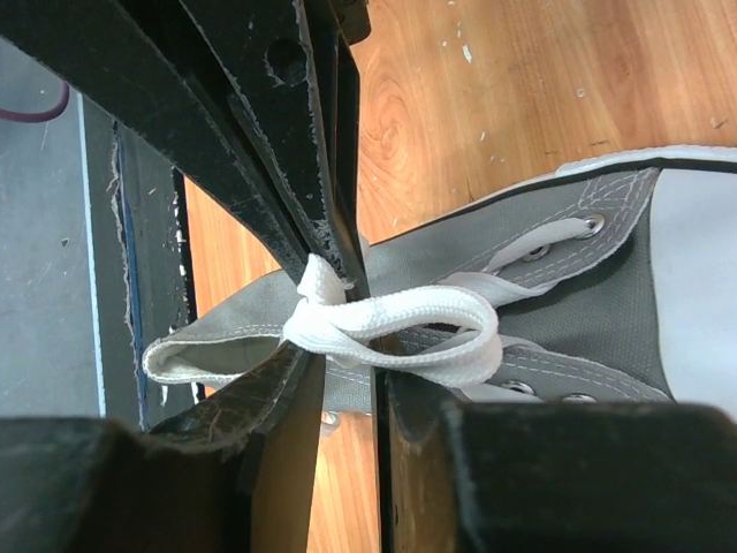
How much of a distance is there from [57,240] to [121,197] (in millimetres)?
117

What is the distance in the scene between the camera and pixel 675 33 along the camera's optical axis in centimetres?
16.7

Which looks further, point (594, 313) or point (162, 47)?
point (594, 313)

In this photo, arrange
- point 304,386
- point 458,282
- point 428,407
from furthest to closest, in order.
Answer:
1. point 458,282
2. point 304,386
3. point 428,407

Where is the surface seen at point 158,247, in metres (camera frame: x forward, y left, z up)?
(0.353, 0.151, 0.021)

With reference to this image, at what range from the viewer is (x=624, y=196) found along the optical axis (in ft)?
0.461

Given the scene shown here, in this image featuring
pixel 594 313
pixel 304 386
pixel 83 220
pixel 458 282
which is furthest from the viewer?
pixel 83 220

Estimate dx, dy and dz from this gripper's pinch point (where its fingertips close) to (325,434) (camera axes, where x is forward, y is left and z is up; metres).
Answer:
(0.101, 0.015, -0.063)

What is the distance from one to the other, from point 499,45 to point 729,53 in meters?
0.082

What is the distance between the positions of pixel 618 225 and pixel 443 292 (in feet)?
0.196

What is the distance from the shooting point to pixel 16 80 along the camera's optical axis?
1.758 feet

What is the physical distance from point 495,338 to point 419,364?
1.7 centimetres

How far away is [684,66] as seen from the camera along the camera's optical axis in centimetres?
16.5

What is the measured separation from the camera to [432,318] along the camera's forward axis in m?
0.112

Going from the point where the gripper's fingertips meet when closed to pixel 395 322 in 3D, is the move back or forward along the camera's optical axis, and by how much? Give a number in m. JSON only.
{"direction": "back", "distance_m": 0.036}

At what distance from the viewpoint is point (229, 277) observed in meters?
0.303

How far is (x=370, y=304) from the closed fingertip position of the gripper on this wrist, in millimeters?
36

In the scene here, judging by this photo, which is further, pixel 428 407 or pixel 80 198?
pixel 80 198

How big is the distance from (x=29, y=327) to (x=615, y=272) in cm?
53.2

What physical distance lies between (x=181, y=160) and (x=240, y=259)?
0.647 feet

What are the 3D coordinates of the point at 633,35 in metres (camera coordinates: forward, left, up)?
(0.175, -0.095, 0.086)

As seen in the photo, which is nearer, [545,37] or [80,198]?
[545,37]

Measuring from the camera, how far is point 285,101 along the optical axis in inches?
3.89

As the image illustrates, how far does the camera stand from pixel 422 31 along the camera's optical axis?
228mm

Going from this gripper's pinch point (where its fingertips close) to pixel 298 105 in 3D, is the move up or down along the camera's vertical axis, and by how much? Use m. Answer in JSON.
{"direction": "up", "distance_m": 0.052}

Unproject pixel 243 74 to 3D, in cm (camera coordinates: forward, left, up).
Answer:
(9.3, 2.4, 3.8)

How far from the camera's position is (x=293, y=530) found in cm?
9.4
